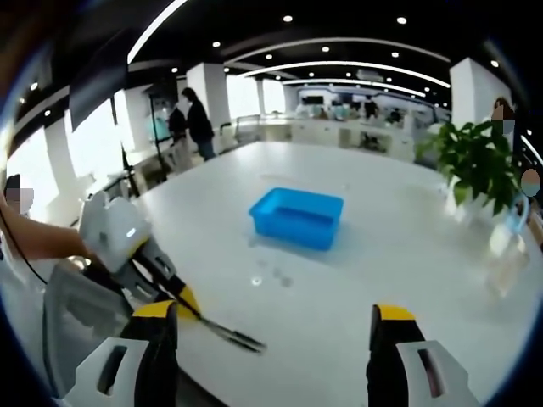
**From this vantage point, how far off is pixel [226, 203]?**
The depth is 20 inches.

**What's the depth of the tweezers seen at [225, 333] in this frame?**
Roughly 8 inches.

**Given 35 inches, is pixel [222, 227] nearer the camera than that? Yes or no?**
yes

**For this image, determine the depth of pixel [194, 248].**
Roughly 14 inches.

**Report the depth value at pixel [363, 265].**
11 inches.

